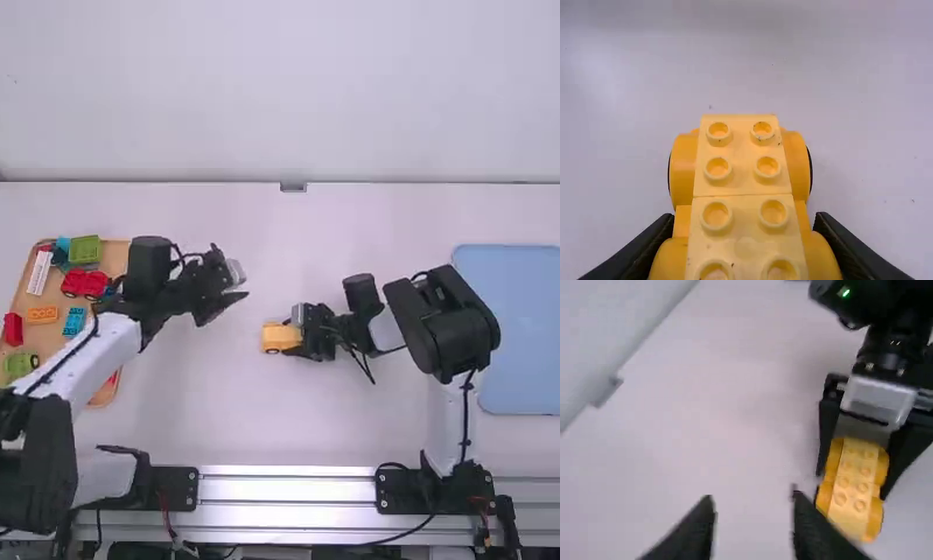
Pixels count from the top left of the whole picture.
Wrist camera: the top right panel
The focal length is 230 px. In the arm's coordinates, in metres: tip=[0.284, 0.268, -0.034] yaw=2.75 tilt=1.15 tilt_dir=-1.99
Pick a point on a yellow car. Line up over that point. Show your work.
Yellow car: at (748, 192)
Going straight down, the gripper lands at: (748, 226)
Error right in the picture ≈ -0.002 m
Error up in the picture ≈ 0.000 m
Picture right, in the arm's axes = (cos(yaw), sin(yaw)) = (cos(2.75), sin(2.75)) = (-0.924, 0.382)
Picture up, in the arm's axes = (-sin(yaw), cos(yaw)) = (-0.382, -0.924)
Move = error right · picture right + error up · picture up = -0.002 · (-0.924, 0.382) + 0.000 · (-0.382, -0.924) = (0.002, -0.001) m
Target = tip + move = (0.284, 0.268) + (0.002, -0.001) = (0.286, 0.267) m
Distance to move = √(0.002² + (-0.001)²) = 0.002 m
Lined up before moving (within 0.02 m)? 0.002 < 0.02, so yes
